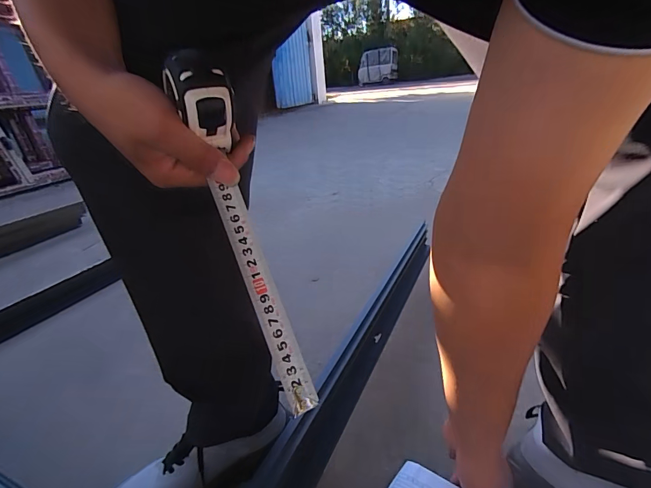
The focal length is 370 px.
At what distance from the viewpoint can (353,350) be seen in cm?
63.6

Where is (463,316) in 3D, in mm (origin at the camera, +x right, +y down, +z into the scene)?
(119, 63, 320)

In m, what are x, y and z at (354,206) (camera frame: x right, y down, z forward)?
(0.174, -0.221, 2.197)

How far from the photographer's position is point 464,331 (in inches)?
12.86

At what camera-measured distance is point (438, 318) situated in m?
0.35

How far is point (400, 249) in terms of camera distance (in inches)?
81.04

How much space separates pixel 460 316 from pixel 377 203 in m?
1.87

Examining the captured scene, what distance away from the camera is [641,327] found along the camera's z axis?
0.37m

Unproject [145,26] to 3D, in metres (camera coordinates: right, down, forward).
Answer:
(-0.175, -0.213, 0.363)

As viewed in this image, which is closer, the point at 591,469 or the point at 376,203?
the point at 591,469

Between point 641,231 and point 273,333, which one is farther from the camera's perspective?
point 641,231

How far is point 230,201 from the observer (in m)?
0.31

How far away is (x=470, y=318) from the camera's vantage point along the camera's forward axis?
31.4cm

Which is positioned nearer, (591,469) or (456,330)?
(456,330)

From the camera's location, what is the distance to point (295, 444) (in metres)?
0.47

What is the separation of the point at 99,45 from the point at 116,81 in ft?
0.10

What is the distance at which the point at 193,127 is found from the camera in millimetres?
278

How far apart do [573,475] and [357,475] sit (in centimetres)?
27.7

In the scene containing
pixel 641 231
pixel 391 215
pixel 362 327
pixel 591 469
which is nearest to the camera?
pixel 641 231

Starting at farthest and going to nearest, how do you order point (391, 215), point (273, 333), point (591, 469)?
point (391, 215), point (591, 469), point (273, 333)

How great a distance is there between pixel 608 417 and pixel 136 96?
58.6 cm

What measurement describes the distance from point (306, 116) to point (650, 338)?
2.66m

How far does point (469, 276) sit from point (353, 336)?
389mm
